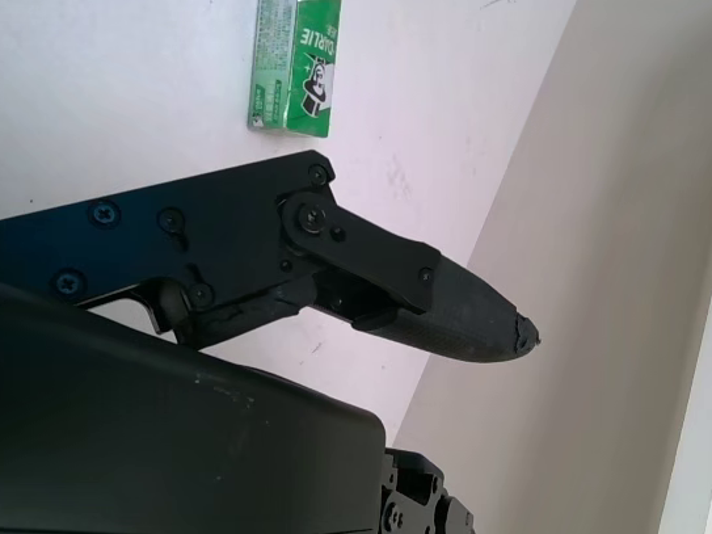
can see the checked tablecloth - no
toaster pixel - no toaster in view
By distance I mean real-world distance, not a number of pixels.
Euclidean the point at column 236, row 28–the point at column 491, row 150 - 0.39m
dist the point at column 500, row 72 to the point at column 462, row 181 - 0.13m
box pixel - column 302, row 47
